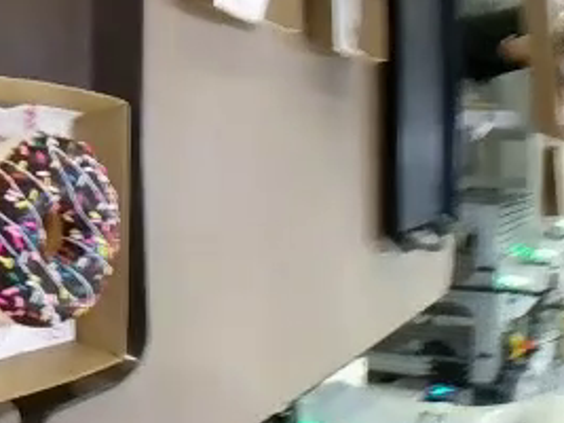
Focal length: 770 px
Say how far the surface at (195,248) is from the surface at (273,227). Give it in cm. 12.7 cm
how much further back is the surface at (499,409) compared to the surface at (273,227)
Give it in cm. 38.8 cm
Tell which is farther away: the surface at (421,49) or the surface at (463,242). The surface at (463,242)
Could you figure out which of the surface at (138,244) and the surface at (383,87) is farther away? The surface at (383,87)
please estimate depth for the surface at (195,248)
Give it in cm. 55.6 cm
Work out how far the surface at (499,409) is from the surface at (463,242). Give it in cm. 154.4 cm
Roughly how far is the surface at (383,87) from the surface at (138,244) in the actual scene, in cm? 54.3 cm
